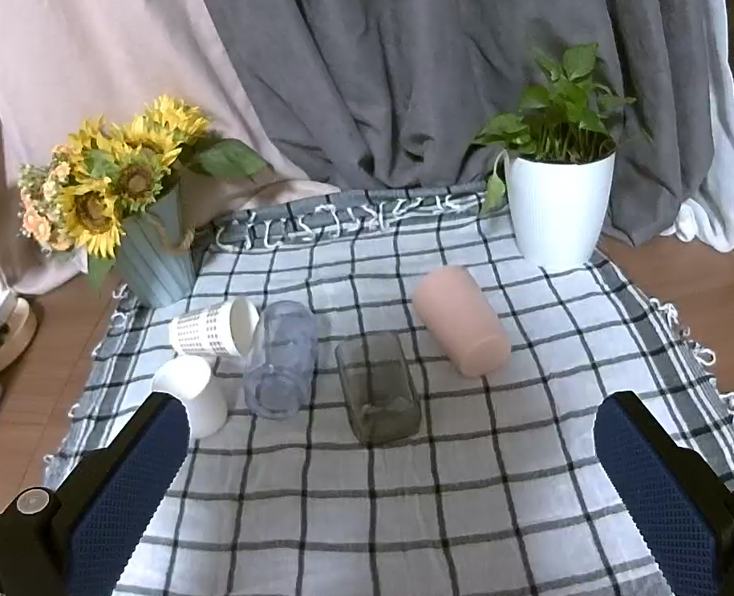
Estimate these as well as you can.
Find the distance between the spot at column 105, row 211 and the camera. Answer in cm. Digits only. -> 48.7
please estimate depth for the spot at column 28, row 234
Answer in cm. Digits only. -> 49.9
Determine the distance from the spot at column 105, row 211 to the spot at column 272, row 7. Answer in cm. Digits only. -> 31.9
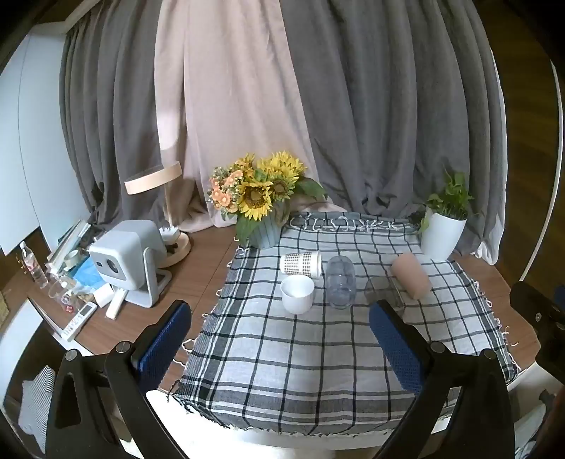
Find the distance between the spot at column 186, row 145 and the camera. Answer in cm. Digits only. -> 67.0
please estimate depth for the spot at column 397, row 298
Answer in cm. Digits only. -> 44.5
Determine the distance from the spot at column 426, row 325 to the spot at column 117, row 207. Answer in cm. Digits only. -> 119.8
